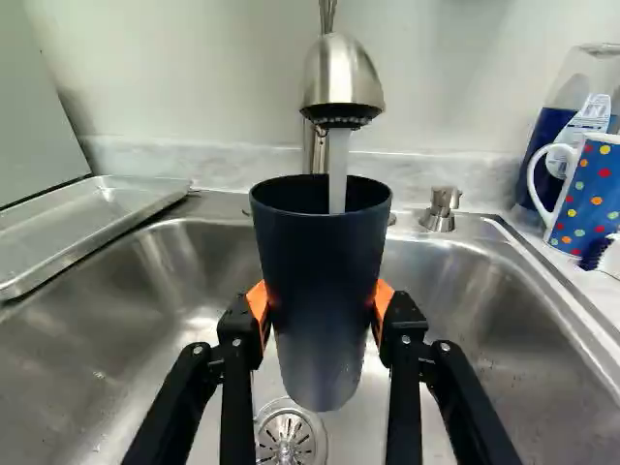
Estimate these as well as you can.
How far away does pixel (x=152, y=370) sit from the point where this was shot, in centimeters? It's roughly 36.1 cm from the lens.
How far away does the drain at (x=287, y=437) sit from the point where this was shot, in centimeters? It's roughly 31.4 cm from the lens.
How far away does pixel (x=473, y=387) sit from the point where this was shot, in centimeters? It's roughly 9.9 cm from the lens.
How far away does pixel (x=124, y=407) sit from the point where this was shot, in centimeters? It's roughly 31.7 cm from the lens.
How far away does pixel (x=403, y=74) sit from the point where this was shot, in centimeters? It's roughly 36.2 cm from the lens.
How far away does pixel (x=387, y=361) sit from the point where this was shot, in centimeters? It's roughly 13.0 cm from the lens.
